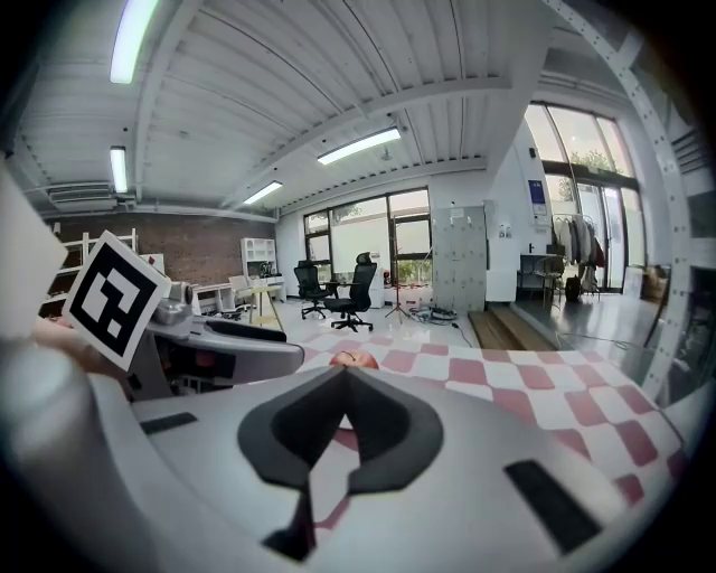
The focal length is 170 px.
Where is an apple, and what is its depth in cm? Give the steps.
Location: (357, 358)
Opposite edges: (333, 356), (376, 361)
Size in the image = √((376 − 333)² + (361 − 356)²) = 43 px
Real size ≈ 6.9 cm
Distance = focal length × real size ÷ size in the image = 170 × 6.9 ÷ 43 = 27.3 cm
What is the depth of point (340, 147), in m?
1.943
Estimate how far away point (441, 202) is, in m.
3.057
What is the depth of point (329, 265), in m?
4.716
